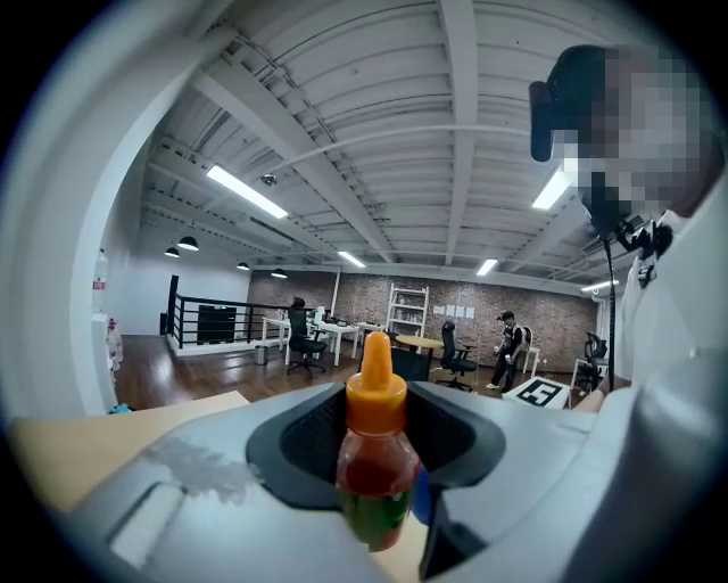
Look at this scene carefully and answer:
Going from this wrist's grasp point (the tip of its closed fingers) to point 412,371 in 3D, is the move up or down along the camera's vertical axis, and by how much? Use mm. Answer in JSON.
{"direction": "down", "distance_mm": 470}

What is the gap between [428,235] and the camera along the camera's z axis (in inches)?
139.28

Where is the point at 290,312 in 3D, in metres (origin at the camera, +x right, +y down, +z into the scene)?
(-1.265, 0.298, 2.675)

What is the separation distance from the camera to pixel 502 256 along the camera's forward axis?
377.7cm

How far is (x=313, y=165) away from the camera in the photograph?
1.578 metres

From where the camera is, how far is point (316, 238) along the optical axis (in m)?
4.401

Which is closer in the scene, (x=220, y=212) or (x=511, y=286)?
(x=220, y=212)

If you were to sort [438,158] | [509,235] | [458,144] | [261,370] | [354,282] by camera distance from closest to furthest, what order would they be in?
[458,144], [438,158], [261,370], [509,235], [354,282]

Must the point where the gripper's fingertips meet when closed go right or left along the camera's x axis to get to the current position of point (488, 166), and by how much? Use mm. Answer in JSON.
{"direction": "right", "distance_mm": 1362}

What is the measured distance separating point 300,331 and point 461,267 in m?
4.445

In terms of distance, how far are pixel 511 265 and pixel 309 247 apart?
5.537 meters

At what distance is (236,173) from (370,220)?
2423mm

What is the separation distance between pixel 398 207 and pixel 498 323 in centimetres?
412.6

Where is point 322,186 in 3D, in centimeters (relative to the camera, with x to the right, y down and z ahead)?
(-55.4, -132.9, 186.8)

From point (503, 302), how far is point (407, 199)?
3.989 metres

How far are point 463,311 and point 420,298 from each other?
1.288m

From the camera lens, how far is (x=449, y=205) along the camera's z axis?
2380 mm

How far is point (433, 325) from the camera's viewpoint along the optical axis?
468.1 cm

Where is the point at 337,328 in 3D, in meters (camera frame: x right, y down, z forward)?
(-0.620, 0.696, 3.434)

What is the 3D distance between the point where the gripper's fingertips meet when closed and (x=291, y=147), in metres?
2.003

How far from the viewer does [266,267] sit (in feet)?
18.389

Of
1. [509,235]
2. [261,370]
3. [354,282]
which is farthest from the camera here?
[354,282]

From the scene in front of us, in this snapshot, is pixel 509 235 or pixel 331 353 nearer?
pixel 509 235

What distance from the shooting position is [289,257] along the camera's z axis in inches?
210.17

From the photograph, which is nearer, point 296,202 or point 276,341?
point 296,202

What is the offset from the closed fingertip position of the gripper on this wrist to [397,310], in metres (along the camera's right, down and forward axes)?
(0.851, 0.404, 4.768)

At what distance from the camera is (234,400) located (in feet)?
1.859
